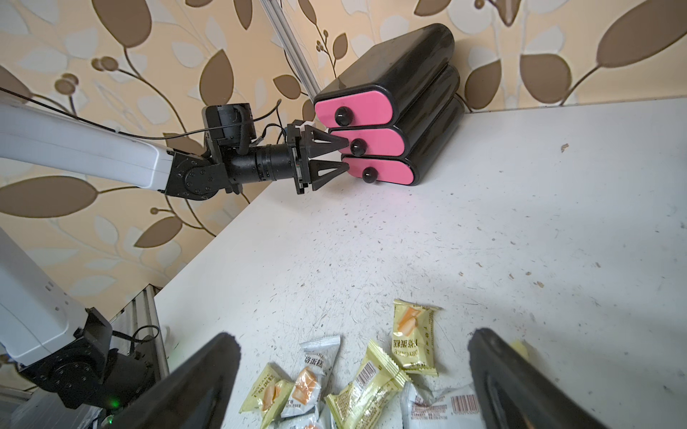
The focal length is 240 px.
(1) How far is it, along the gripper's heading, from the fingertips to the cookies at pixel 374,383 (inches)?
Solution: 3.1 in.
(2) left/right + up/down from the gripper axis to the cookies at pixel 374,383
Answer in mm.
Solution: Right by 25 mm, then down by 162 mm.
